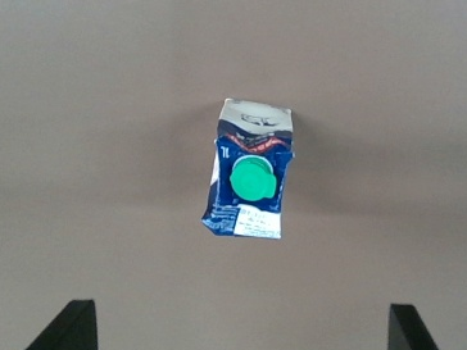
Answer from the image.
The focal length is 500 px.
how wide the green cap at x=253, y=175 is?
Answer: A grasp on the green cap at x=253, y=175 requires a jaw opening of about 1.3 inches.
